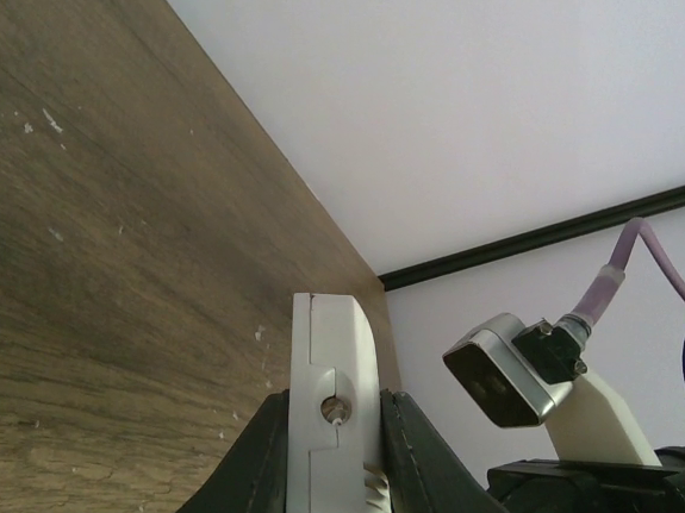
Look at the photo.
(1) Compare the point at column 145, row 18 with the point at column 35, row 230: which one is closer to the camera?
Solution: the point at column 35, row 230
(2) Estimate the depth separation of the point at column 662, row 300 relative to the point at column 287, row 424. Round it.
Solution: roughly 73 cm
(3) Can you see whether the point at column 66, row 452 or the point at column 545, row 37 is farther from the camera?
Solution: the point at column 545, row 37
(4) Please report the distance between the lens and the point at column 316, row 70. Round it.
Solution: roughly 57 cm
